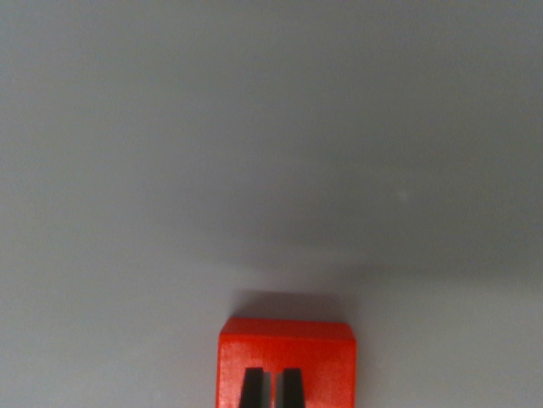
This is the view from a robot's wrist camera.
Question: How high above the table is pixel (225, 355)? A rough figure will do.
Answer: 2 cm.

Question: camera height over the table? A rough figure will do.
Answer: 18 cm.

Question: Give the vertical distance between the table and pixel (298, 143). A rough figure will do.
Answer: 0 cm.

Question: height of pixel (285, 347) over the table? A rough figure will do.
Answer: 2 cm.

